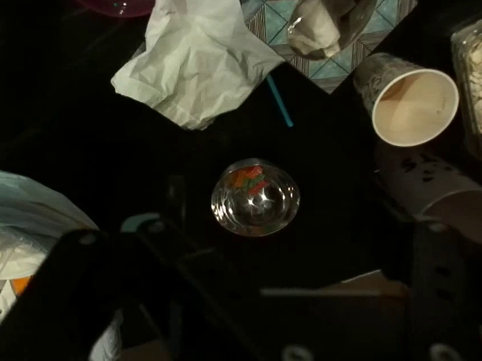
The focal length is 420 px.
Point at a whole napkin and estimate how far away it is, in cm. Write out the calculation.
Location: (198, 71)
Edges: (151, 15), (265, 75)
Size in the image = sqrt((265 - 151)^2 + (75 - 15)^2) = 129 px
Actual size: about 15.3 cm
Depth = focal length * actual size / size in the image = 420 * 15.3 / 129 = 49.8 cm
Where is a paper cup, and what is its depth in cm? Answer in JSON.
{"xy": [410, 95], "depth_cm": 50.2}
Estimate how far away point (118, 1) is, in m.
0.497
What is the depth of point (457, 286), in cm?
8.9
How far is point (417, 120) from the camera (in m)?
0.498
